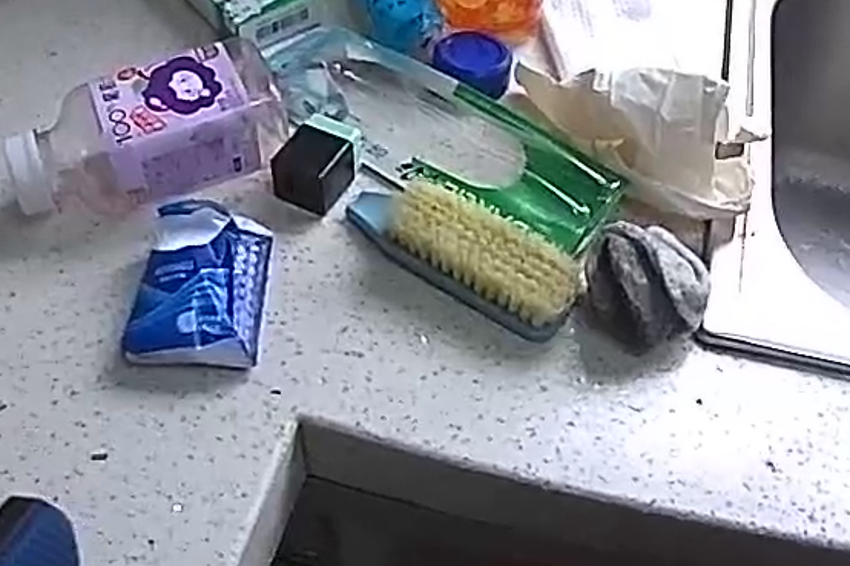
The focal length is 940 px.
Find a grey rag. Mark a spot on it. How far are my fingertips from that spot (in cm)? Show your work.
Where the fingertips would meet: pixel (465, 470), depth ≈ 13.1 cm
Grey rag: pixel (648, 275), depth ≈ 39.3 cm
Forward = object depth − fingertip depth = 39.3 − 13.1 = 26.2 cm
Right of the fingertips ≈ 7.7 cm
Down from the fingertips ≈ -1.4 cm
Straight-line distance = √(forward² + right² + down²) = √(26.2² + 7.7² + (-1.4)²) = 27.3 cm
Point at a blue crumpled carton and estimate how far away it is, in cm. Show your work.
Position in the image: (197, 286)
Edges: (137, 281), (266, 298)
Size in the image = √((266 − 137)² + (298 − 281)²) = 130 px
True size ≈ 5.8 cm
Distance from the camera = focal length × true size ÷ size in the image = 940 × 5.8 ÷ 130 = 41.9 cm
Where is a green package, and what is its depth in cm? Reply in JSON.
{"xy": [490, 151], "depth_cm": 48.6}
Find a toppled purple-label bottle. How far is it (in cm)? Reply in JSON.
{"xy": [160, 123], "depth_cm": 41.2}
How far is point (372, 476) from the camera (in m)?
0.387
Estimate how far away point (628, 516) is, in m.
0.359
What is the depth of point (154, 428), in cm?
36.2
